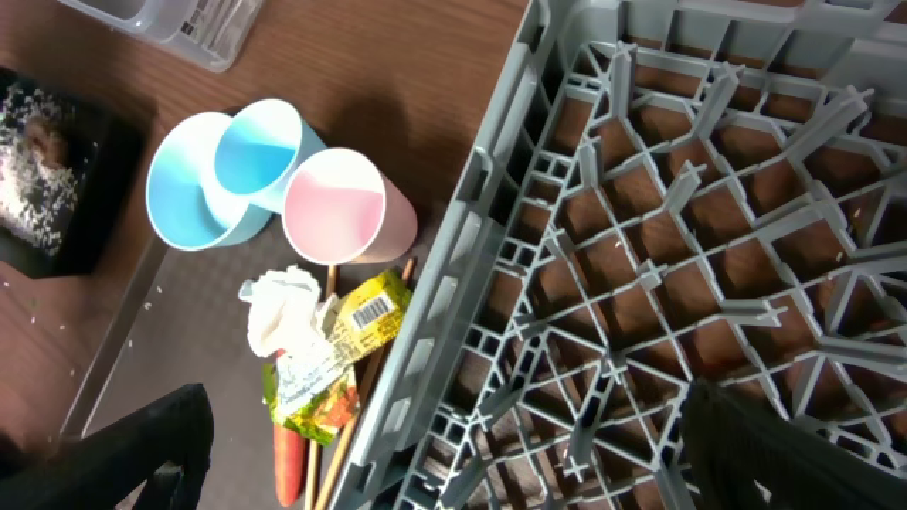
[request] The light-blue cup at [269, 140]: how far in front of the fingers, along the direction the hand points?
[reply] ~280 millimetres
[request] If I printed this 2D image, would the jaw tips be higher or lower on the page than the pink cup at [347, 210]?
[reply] lower
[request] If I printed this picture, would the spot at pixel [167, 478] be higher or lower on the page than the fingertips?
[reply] lower
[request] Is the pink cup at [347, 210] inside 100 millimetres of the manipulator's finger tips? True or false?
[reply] false
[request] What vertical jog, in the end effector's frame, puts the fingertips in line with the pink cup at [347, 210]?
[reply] down by 40 millimetres
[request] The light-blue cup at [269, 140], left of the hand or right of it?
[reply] left
